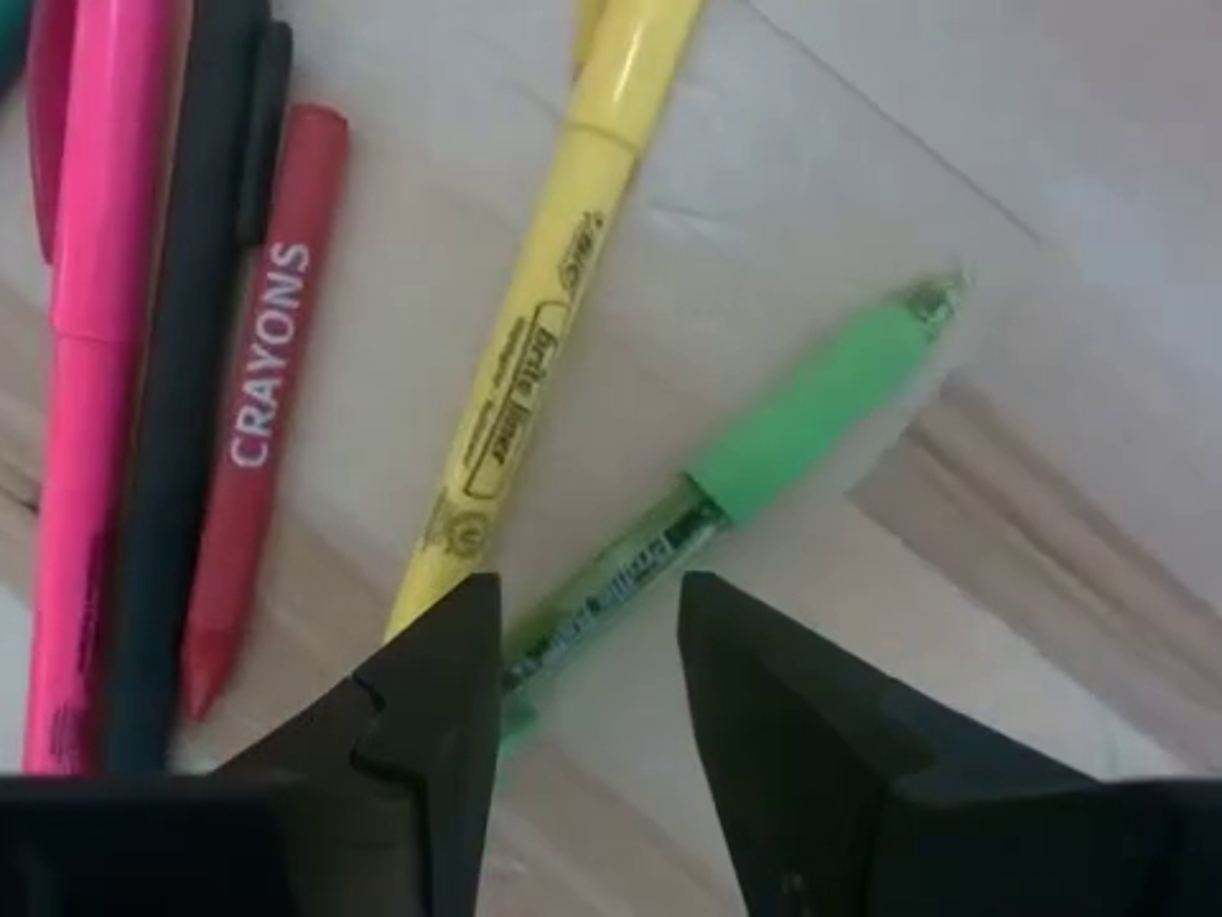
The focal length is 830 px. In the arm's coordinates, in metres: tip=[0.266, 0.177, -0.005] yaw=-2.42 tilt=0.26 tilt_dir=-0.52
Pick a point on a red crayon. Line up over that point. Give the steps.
Red crayon: at (263, 383)
Where the gripper would land: (593, 592)
Gap right in the picture ≈ -0.045 m
Gap up in the picture ≈ 0.029 m
Picture right, in the arm's axes = (cos(yaw), sin(yaw)) = (cos(-2.42), sin(-2.42)) = (-0.751, -0.661)
Picture up, in the arm's axes = (-sin(yaw), cos(yaw)) = (0.661, -0.751)
Move = gap right * picture right + gap up * picture up = -0.045 * (-0.751, -0.661) + 0.029 * (0.661, -0.751) = (0.053, 0.008) m
Goal = tip + move = (0.266, 0.177) + (0.053, 0.008) = (0.319, 0.185) m
Distance to move = sqrt(0.053^2 + 0.008^2) = 0.054 m
Lined up before the move (within 0.02 m)? 0.054 >= 0.02, so no
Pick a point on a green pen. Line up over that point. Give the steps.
Green pen: at (767, 436)
Where the gripper would land: (593, 592)
Gap right in the picture ≈ 0.023 m
Gap up in the picture ≈ 0.021 m
Picture right, in the arm's axes = (cos(yaw), sin(yaw)) = (cos(-2.42), sin(-2.42)) = (-0.751, -0.661)
Picture up, in the arm's axes = (-sin(yaw), cos(yaw)) = (0.661, -0.751)
Move = gap right * picture right + gap up * picture up = 0.023 * (-0.751, -0.661) + 0.021 * (0.661, -0.751) = (-0.003, -0.031) m
Goal = tip + move = (0.266, 0.177) + (-0.003, -0.031) = (0.263, 0.146) m
Distance to move = sqrt((-0.003)^2 + (-0.031)^2) = 0.031 m
Lined up before the move (within 0.02 m)? 0.031 >= 0.02, so no
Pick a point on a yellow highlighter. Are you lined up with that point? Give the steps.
Yellow highlighter: at (551, 304)
Where the gripper would land: (593, 592)
Gap right in the picture ≈ -0.006 m
Gap up in the picture ≈ 0.039 m
Picture right, in the arm's axes = (cos(yaw), sin(yaw)) = (cos(-2.42), sin(-2.42)) = (-0.751, -0.661)
Picture up, in the arm's axes = (-sin(yaw), cos(yaw)) = (0.661, -0.751)
Move = gap right * picture right + gap up * picture up = -0.006 * (-0.751, -0.661) + 0.039 * (0.661, -0.751) = (0.030, -0.025) m
Goal = tip + move = (0.266, 0.177) + (0.030, -0.025) = (0.296, 0.152) m
Distance to move = sqrt(0.030^2 + (-0.025)^2) = 0.039 m
Lined up (within 0.02 m)? 0.039 >= 0.02, so no
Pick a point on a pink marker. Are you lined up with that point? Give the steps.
Pink marker: at (92, 332)
Where the gripper would land: (593, 592)
Gap right in the picture ≈ -0.068 m
Gap up in the picture ≈ 0.036 m
Picture right, in the arm's axes = (cos(yaw), sin(yaw)) = (cos(-2.42), sin(-2.42)) = (-0.751, -0.661)
Picture up, in the arm's axes = (-sin(yaw), cos(yaw)) = (0.661, -0.751)
Move = gap right * picture right + gap up * picture up = -0.068 * (-0.751, -0.661) + 0.036 * (0.661, -0.751) = (0.075, 0.018) m
Goal = tip + move = (0.266, 0.177) + (0.075, 0.018) = (0.341, 0.195) m
Distance to move = sqrt(0.075^2 + 0.018^2) = 0.077 m
Lined up (within 0.02 m)? 0.077 >= 0.02, so no
